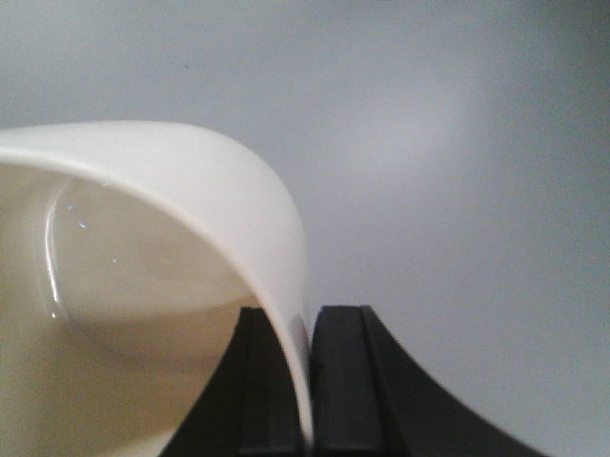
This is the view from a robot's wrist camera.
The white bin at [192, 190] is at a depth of 0.099 m.
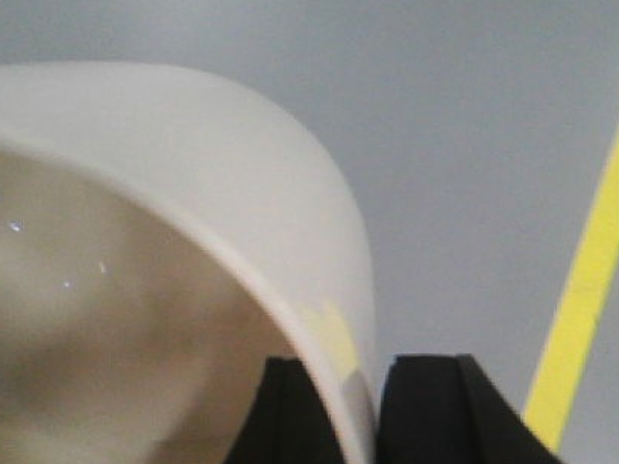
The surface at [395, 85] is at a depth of 1.243 m.
